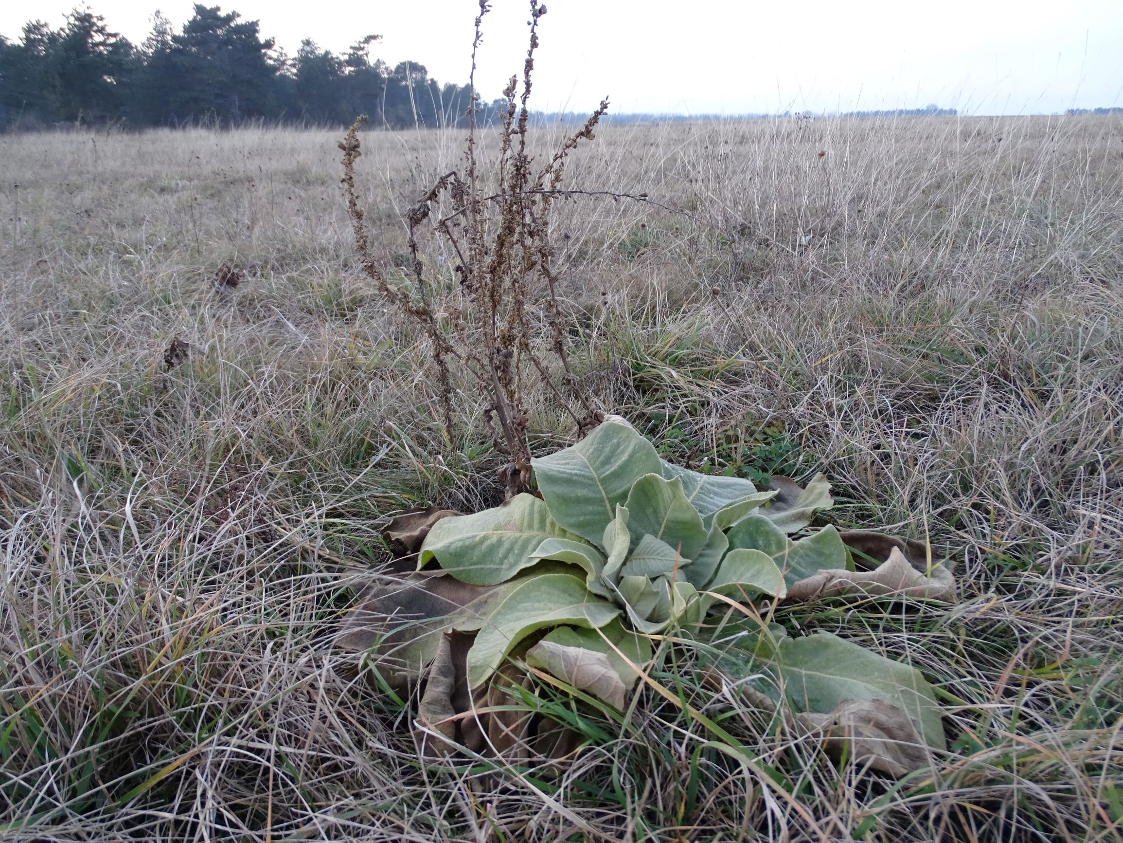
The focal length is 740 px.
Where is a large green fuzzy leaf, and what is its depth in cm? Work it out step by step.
Pixel: (839, 678)
Opposite edges: (729, 651), (938, 707)
Apparent size = sqrt((938 - 729)^2 + (707 - 651)^2) = 216 px
Actual size ≈ 17.6 cm
Distance from the camera = focal length * actual size / apparent size = 740 * 17.6 / 216 = 60.3 cm
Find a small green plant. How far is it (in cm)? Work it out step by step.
Pixel: (665, 587)
Opposite edges: (422, 546), (948, 596)
Apparent size = sqrt((948 - 422)^2 + (596 - 546)^2) = 528 px
Actual size ≈ 48.5 cm
Distance from the camera = focal length * actual size / apparent size = 740 * 48.5 / 528 = 68.0 cm
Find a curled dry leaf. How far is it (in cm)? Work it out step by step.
Pixel: (884, 576)
Opposite edges: (790, 587), (947, 569)
Apparent size = sqrt((947 - 790)^2 + (587 - 569)^2) = 158 px
Actual size ≈ 14.7 cm
Distance from the camera = focal length * actual size / apparent size = 740 * 14.7 / 158 = 68.8 cm
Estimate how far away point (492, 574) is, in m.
0.710
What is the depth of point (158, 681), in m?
0.569
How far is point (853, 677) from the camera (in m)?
0.596
